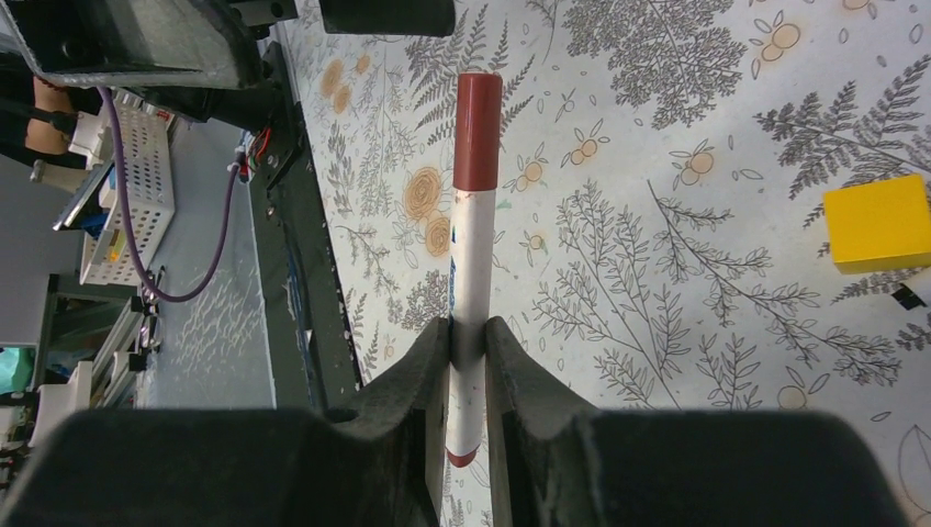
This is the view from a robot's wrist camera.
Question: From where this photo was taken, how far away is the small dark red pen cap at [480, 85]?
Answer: Around 4.8 in.

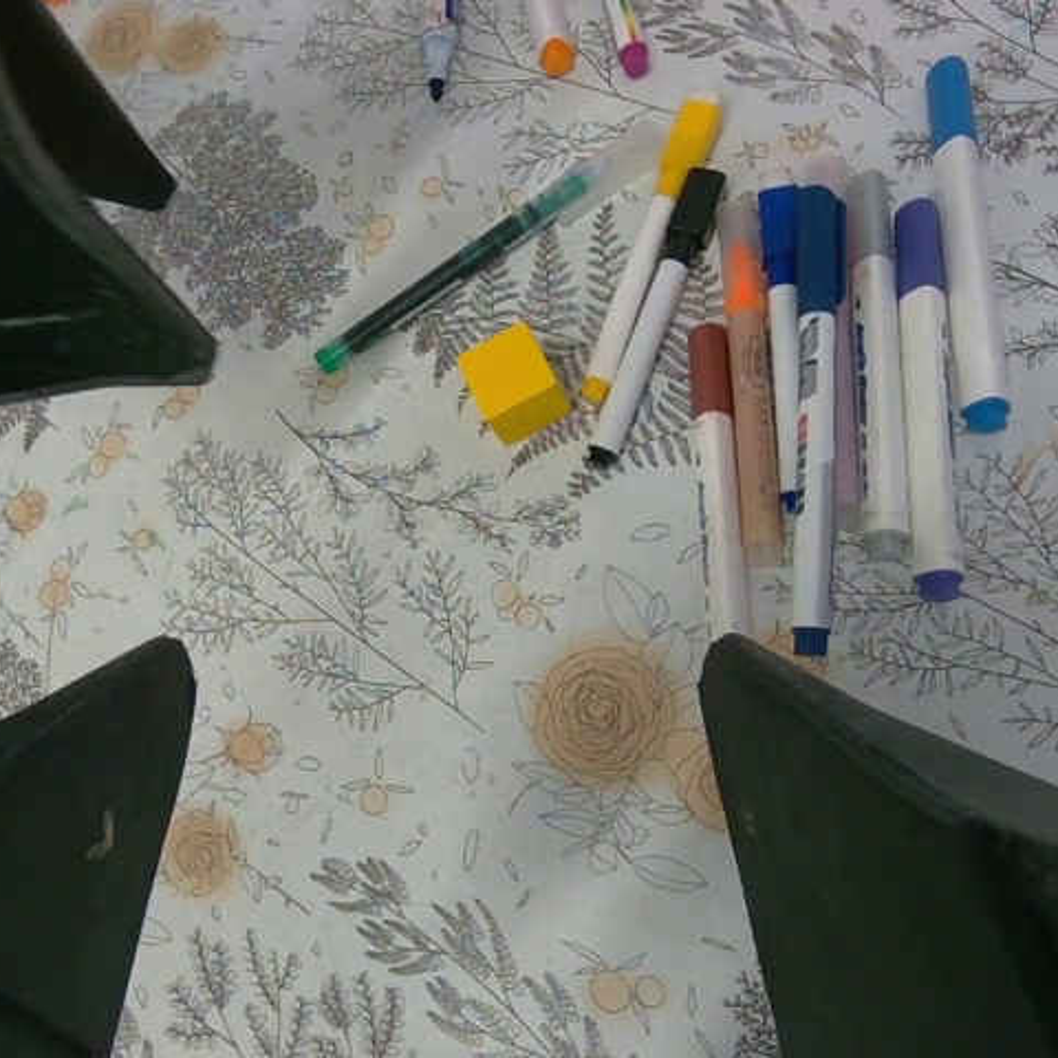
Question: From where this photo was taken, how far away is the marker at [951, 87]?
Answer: Around 11.5 in.

